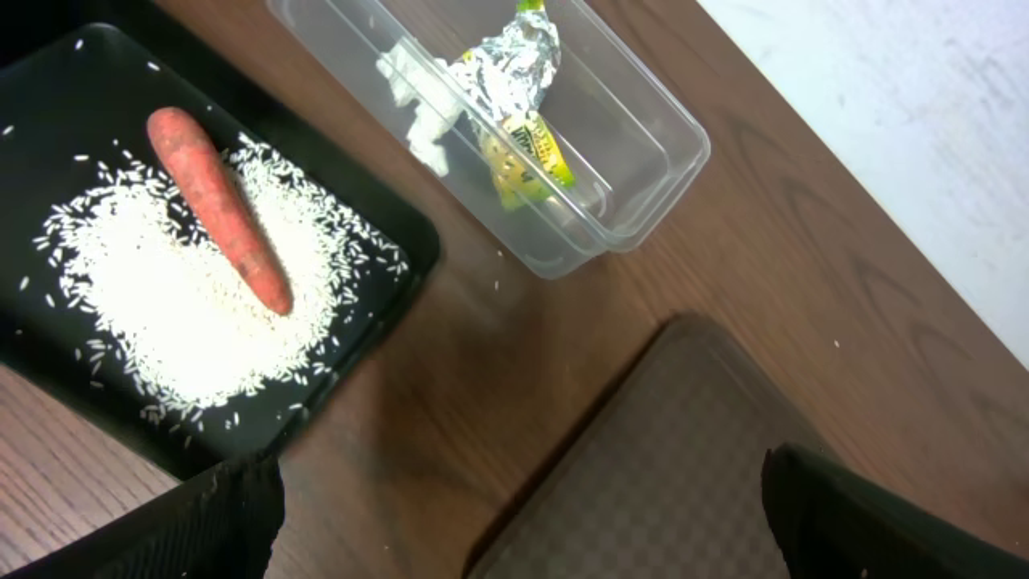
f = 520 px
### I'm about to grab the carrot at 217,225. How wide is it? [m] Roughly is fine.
about 0.03m

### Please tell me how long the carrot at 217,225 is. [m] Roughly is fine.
about 0.13m

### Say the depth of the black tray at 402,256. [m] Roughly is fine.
about 0.35m

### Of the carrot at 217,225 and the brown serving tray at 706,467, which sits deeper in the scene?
the brown serving tray

